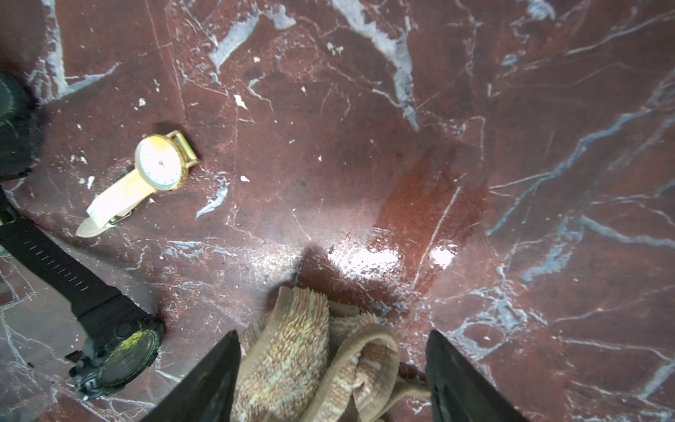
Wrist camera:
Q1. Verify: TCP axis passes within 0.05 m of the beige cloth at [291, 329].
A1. yes

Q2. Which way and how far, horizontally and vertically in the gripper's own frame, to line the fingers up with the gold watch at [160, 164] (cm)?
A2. left: 10, up: 5

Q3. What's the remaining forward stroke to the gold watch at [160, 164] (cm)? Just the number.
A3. 7

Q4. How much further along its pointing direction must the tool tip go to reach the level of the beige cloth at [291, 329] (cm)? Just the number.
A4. 2

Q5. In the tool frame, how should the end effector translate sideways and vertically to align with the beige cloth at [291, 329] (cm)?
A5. left: 2, down: 2

